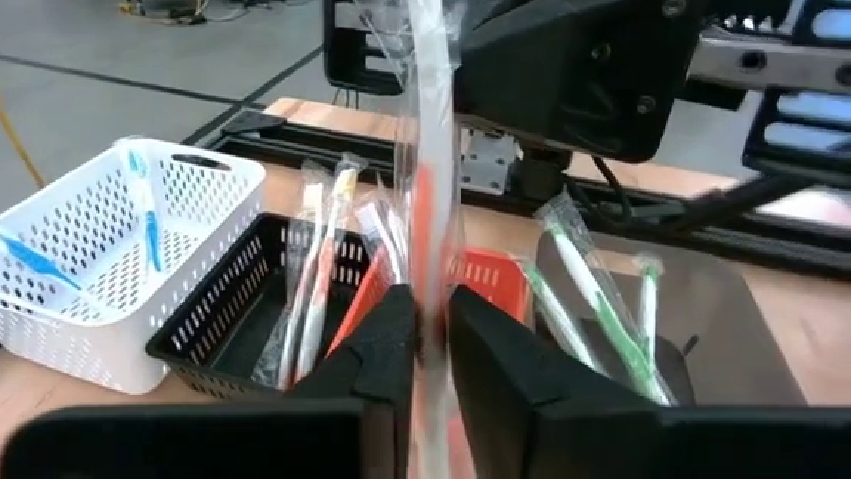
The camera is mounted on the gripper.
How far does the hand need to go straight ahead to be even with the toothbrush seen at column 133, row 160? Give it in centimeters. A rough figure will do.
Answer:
31 centimeters
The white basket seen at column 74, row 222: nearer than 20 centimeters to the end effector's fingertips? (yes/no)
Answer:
no
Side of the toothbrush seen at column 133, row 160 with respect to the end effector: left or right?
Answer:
left
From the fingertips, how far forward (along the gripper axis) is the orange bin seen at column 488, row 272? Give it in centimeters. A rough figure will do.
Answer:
24 centimeters
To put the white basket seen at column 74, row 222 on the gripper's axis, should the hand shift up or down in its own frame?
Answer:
down
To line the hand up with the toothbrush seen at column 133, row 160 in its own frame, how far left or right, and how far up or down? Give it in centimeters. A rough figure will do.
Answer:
left by 23 centimeters; down by 4 centimeters
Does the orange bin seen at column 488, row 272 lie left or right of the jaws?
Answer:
right
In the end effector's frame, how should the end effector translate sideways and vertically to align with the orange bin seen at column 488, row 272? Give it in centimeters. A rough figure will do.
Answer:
right by 7 centimeters; down by 11 centimeters
